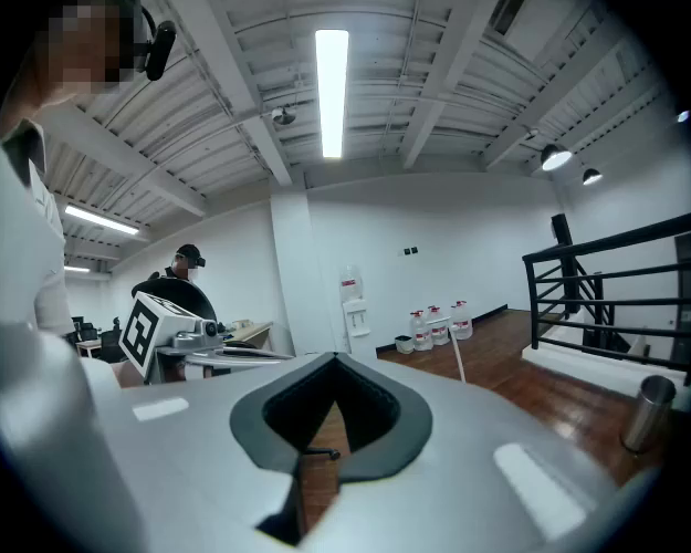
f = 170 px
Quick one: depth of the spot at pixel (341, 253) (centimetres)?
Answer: 236.8 cm.
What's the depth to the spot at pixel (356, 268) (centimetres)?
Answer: 219.5 cm.
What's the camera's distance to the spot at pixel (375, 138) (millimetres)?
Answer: 1954 mm.
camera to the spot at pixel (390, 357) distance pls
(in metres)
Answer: 2.109 m.
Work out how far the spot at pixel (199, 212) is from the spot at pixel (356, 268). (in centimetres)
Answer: 280.5 cm.
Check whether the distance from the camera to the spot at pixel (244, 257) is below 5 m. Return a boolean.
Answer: True
